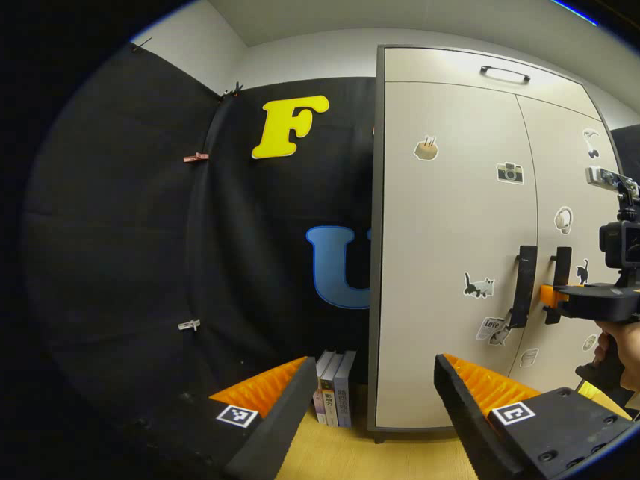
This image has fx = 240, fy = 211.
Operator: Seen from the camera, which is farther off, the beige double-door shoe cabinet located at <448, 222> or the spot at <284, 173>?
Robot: the spot at <284, 173>
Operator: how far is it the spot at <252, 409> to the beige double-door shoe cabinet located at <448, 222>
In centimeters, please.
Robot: 34.5 cm
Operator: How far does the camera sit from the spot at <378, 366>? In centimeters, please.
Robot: 35.7 cm
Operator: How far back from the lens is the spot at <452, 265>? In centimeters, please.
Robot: 31.4 cm
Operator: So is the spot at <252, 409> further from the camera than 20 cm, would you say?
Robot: nope
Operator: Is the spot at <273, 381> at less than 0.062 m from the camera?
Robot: nope
